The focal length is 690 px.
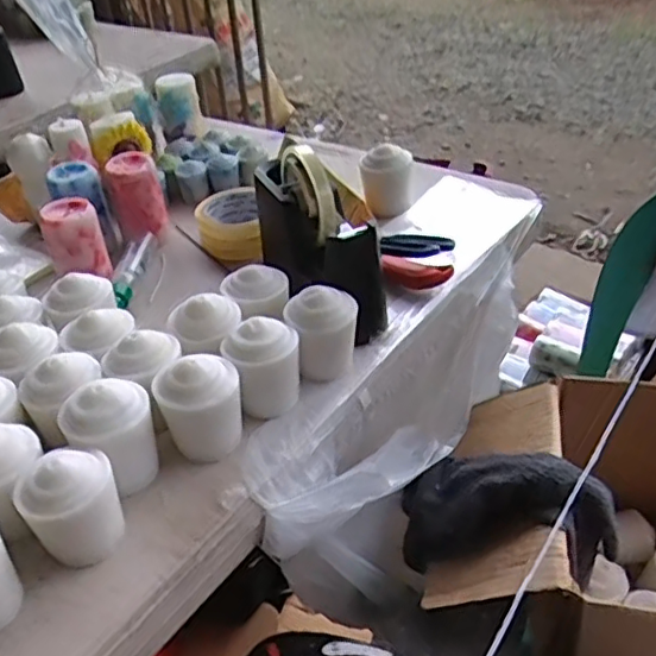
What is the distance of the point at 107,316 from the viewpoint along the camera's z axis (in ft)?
1.798

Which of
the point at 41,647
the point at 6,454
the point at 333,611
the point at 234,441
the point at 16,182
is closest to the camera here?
the point at 41,647

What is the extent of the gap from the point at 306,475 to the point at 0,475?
20.5 cm

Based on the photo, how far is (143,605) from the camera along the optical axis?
0.419m

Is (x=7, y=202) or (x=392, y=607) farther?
(x=7, y=202)

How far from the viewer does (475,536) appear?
0.579 m

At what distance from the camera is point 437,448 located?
2.176 ft

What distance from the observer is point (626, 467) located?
0.781m

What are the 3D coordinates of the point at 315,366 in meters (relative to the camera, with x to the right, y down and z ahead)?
(-0.010, 0.030, 0.546)

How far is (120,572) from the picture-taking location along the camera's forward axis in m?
0.431

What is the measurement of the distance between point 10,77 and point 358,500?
1068mm

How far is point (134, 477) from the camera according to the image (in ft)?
1.525

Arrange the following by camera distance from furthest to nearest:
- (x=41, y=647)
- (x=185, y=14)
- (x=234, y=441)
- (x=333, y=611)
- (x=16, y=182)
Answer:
(x=185, y=14), (x=16, y=182), (x=333, y=611), (x=234, y=441), (x=41, y=647)

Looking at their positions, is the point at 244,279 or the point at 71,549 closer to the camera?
the point at 71,549

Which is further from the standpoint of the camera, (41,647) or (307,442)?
(307,442)

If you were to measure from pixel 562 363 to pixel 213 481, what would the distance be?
0.752 metres

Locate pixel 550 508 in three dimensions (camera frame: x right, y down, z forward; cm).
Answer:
(18.5, 15.0, 57.4)

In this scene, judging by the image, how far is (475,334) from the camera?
702mm

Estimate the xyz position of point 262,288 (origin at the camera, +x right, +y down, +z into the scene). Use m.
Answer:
(-0.055, -0.033, 0.577)

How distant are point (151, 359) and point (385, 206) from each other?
1.205ft

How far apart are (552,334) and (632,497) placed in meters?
0.393

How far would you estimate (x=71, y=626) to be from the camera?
15.90 inches

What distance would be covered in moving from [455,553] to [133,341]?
1.054ft
